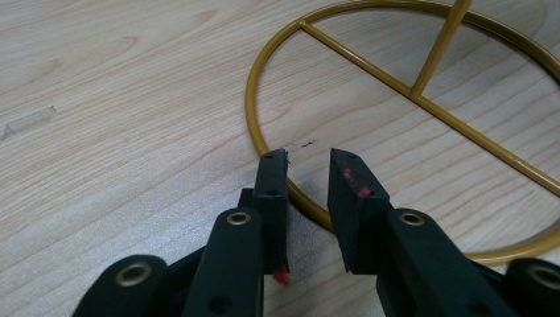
distance camera to point (230, 46):
162 mm
point (66, 64) depth value:
156 mm
point (204, 77) depth (from camera):
150 mm
camera-to-point (57, 79) distance:
150 mm
estimated depth of point (221, 196):
114 mm
point (91, 106) depth estimate:
140 mm
estimated depth of point (177, 106):
139 mm
3D dist point (57, 79) to point (66, 64):
12 mm
